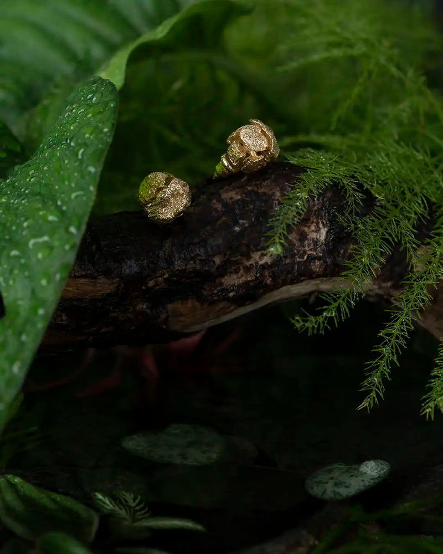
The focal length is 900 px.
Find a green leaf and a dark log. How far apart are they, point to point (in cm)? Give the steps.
Green leaf: pixel (177, 445), depth: about 19.8 cm
Dark log: pixel (202, 266), depth: about 20.1 cm
Offset in the image plane: about 4.0 cm
Depth offset = 20.1 - 19.8 = 0.3 cm
Total distance = sqrt(offset in the image plane^2 + depth offset^2) = sqrt(4.0^2 + 0.3^2) = 4.0 cm
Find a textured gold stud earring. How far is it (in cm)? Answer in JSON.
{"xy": [248, 149], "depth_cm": 20.4}
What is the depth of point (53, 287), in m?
0.161
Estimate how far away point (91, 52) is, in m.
0.263
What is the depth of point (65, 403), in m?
0.222
